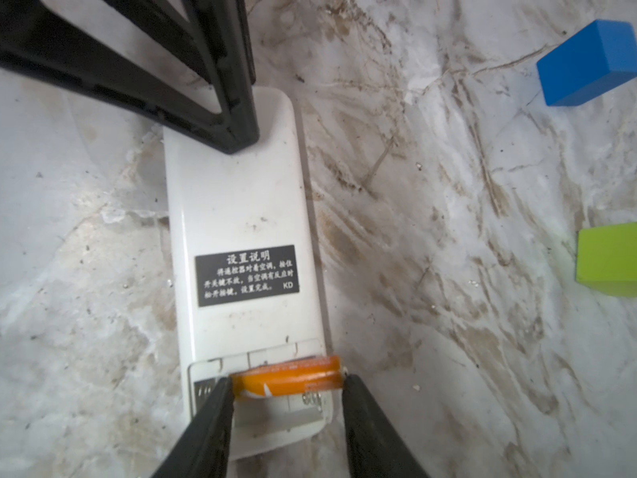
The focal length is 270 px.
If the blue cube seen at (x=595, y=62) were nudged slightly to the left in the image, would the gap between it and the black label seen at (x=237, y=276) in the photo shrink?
yes

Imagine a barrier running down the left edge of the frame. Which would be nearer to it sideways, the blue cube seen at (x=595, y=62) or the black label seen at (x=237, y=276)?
the black label

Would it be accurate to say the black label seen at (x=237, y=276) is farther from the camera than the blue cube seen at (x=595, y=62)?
no

